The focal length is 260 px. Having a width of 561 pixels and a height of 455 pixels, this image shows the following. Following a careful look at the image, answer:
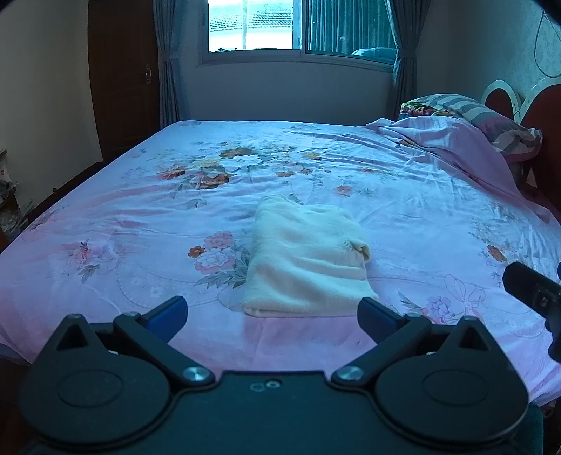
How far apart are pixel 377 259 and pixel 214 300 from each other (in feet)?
0.953

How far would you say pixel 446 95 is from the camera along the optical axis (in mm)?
1017

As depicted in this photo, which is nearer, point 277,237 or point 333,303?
point 333,303

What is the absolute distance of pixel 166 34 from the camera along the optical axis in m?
1.506

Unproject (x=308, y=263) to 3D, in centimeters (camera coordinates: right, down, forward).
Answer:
(5.1, 3.9, 39.4)

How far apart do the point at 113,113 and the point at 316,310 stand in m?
2.753

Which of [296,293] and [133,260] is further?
[133,260]

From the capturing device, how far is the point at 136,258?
1.467 ft

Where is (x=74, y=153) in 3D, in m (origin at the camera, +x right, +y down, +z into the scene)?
(-2.041, -0.861, 1.982)

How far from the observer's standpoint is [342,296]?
0.341 meters

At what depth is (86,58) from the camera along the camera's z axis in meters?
1.652

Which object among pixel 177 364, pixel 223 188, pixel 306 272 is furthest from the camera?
pixel 223 188

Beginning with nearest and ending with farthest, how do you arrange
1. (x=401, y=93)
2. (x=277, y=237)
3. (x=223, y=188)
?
(x=277, y=237) → (x=223, y=188) → (x=401, y=93)

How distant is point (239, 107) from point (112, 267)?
1928 mm

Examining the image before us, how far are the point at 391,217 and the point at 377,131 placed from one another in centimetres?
95.1

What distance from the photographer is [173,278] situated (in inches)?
15.93

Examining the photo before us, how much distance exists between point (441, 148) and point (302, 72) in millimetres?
1418

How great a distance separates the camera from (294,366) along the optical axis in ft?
0.945

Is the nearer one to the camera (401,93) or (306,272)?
(306,272)

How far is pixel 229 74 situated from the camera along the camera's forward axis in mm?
1837

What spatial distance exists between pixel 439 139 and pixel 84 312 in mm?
1241

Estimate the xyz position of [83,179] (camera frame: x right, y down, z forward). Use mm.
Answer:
(-1923, -589, 2070)

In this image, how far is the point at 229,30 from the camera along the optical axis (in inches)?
68.64
